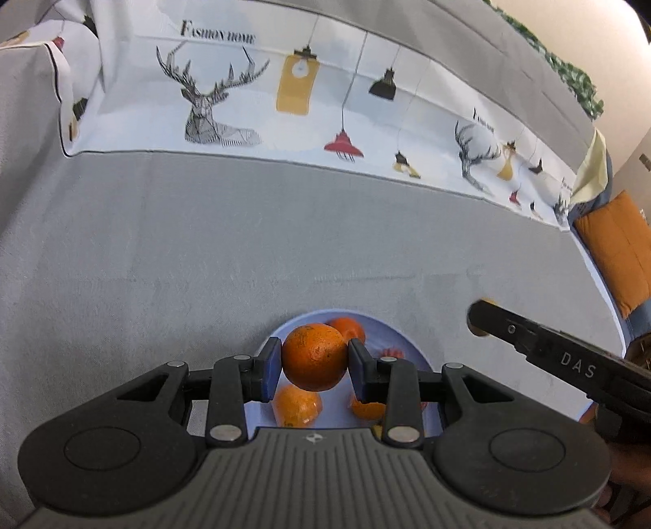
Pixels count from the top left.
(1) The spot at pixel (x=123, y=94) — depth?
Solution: roughly 348 mm
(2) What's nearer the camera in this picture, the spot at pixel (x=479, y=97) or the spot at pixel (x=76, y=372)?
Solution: the spot at pixel (x=76, y=372)
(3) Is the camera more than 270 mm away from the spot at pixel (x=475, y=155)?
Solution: yes
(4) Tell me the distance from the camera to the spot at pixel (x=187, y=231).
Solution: roughly 307 mm
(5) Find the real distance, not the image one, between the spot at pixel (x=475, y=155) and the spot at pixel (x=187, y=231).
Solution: roughly 695 mm
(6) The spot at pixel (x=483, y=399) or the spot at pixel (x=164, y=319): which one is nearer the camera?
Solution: the spot at pixel (x=483, y=399)
